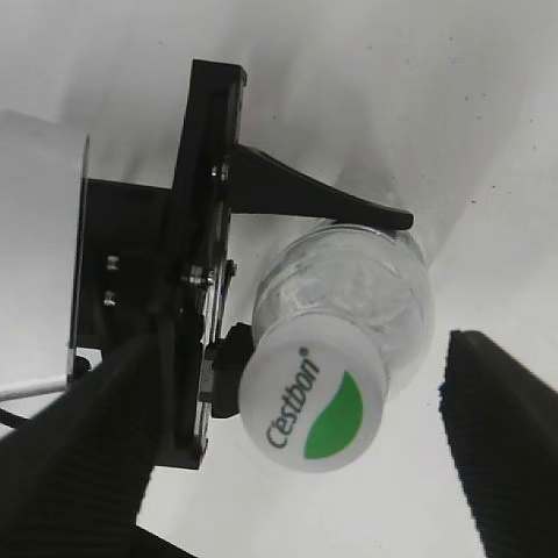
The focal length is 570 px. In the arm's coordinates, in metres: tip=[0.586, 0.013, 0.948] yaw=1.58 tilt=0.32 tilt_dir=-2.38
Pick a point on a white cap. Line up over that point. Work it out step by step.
White cap: pixel (313, 386)
Going straight down, the gripper lands at: (304, 377)
Gap right in the image ≈ 0.003 m
Gap up in the image ≈ -0.001 m
Image right, in the arm's axes = (cos(yaw), sin(yaw)) = (cos(1.58), sin(1.58)) = (-0.009, 1.000)
Image up, in the arm's axes = (-sin(yaw), cos(yaw)) = (-1.000, -0.009)
Move = gap right × image right + gap up × image up = 0.003 × (-0.009, 1.000) + (-0.001) × (-1.000, -0.009) = (0.001, 0.003) m
New position = tip + move = (0.586, 0.013) + (0.001, 0.003) = (0.587, 0.016) m
Distance to move = √(0.001² + 0.003²) = 0.003 m
Lined up already (within 0.02 m)? 0.003 < 0.02, so yes
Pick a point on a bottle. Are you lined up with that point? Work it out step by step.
Bottle: pixel (342, 314)
Going straight down, the gripper lands at: (304, 377)
Gap right in the image ≈ 0.005 m
Gap up in the image ≈ 0.008 m
Image right, in the arm's axes = (cos(yaw), sin(yaw)) = (cos(1.58), sin(1.58)) = (-0.009, 1.000)
Image up, in the arm's axes = (-sin(yaw), cos(yaw)) = (-1.000, -0.009)
Move = gap right × image right + gap up × image up = 0.005 × (-0.009, 1.000) + 0.008 × (-1.000, -0.009) = (-0.008, 0.005) m
New position = tip + move = (0.586, 0.013) + (-0.008, 0.005) = (0.578, 0.018) m
Distance to move = √((-0.008)² + 0.005²) = 0.009 m
Lined up (within 0.02 m)? 0.009 < 0.02, so yes
